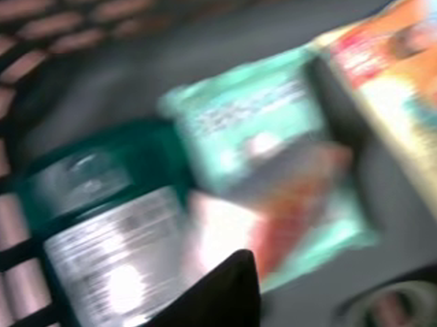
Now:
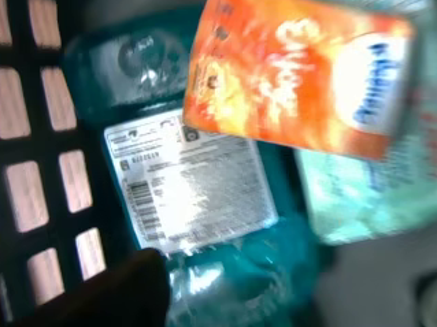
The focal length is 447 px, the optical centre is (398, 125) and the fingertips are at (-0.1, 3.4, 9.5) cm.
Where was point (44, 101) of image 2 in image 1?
out of view
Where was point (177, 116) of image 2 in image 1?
[118, 212]
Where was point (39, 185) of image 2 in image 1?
out of view
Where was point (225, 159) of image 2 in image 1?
[165, 237]
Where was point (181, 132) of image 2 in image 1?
[123, 223]
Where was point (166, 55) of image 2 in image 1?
[105, 166]
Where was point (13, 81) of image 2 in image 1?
out of view
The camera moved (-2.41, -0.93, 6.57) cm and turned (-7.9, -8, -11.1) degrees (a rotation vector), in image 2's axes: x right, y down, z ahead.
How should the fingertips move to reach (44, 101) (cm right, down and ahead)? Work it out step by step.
Same point in image 1: out of view, so can't triangulate
Estimated depth: about 17.5 cm
Right of the camera: about -14.1 cm
Down from the camera: about -0.9 cm
From the fingertips = (right, down, depth) - fingertips = (-14.1, -0.9, 17.5) - (-0.1, 3.4, 9.5) = (-14.0, -4.3, 8.0) cm
Between the fingers? no
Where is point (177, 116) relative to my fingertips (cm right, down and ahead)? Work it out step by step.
Same point in image 1: (118, 212)
Lens distortion: small, but there's too little parallax to triangulate reliably
Estimated depth: about 17.6 cm
Right of the camera = (x - centre x) * depth / focal length = (177 - 398) * 17.6 / 447 = -8.7 cm
Down from the camera = (y - centre y) * depth / focal length = (116 - 125) * 17.6 / 447 = -0.4 cm
From the fingertips = (right, down, depth) - fingertips = (-8.7, -0.4, 17.6) - (-0.1, 3.4, 9.5) = (-8.6, -3.8, 8.1) cm
Between the fingers? no
